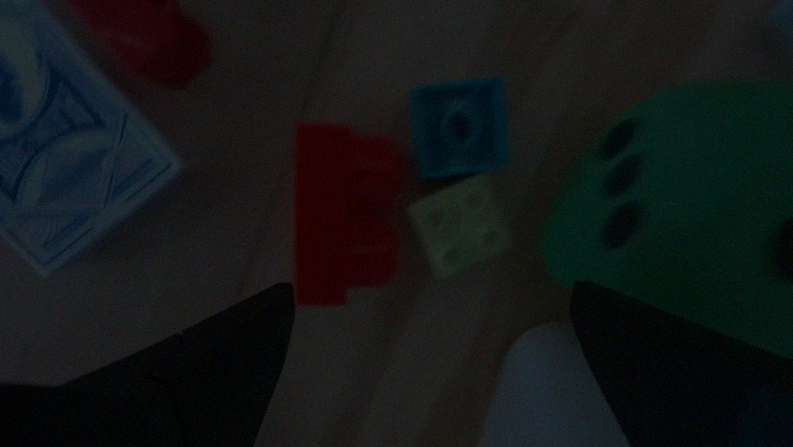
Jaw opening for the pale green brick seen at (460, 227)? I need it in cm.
3.2 centimetres
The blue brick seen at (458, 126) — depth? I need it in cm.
14.3 centimetres
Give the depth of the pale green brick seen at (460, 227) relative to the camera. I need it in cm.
15.0 centimetres
